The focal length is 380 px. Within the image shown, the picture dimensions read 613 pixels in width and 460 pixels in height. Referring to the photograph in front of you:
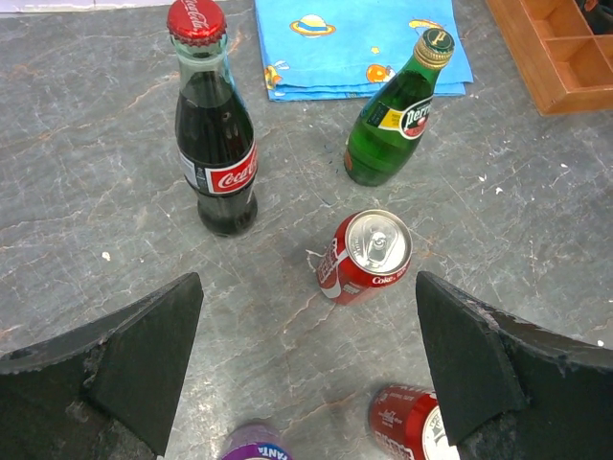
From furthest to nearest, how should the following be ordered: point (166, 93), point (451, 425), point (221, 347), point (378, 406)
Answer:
point (166, 93)
point (221, 347)
point (378, 406)
point (451, 425)

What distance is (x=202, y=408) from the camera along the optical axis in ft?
1.100

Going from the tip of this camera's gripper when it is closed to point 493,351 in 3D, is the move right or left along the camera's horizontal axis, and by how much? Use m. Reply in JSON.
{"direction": "right", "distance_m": 0.043}

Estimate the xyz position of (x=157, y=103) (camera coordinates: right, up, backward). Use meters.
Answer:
(-0.182, 0.148, -0.436)

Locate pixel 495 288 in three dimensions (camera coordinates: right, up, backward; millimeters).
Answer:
(205, -67, -416)

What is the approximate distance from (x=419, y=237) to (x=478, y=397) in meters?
0.344

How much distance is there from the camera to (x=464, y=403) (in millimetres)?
100

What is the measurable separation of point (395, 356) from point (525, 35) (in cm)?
47.6

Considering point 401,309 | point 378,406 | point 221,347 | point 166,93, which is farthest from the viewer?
point 166,93

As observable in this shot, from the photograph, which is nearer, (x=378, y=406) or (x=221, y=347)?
(x=378, y=406)

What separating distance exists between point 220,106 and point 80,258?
247mm

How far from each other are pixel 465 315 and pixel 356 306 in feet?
0.967

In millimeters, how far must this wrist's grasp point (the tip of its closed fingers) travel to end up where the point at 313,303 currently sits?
240

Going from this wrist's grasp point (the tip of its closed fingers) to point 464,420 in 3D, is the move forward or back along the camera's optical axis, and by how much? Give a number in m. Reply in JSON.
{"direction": "back", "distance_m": 0.049}

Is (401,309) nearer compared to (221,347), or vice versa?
(221,347)

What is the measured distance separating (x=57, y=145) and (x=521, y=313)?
1.771 ft

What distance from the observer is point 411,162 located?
1.502ft

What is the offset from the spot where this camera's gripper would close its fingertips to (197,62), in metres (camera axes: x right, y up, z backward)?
(-0.056, 0.104, -0.039)

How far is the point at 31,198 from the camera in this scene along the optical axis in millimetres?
378

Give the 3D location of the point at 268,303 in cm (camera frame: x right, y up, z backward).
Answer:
(-4.4, -7.4, -37.6)

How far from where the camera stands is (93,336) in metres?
0.085

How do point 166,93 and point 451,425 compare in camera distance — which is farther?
point 166,93

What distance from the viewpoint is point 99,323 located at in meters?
0.095

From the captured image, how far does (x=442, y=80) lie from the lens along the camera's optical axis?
50.5 centimetres

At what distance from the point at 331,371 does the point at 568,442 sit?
0.317 metres

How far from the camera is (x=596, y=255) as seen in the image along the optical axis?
45.0 cm

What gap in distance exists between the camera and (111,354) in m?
0.083
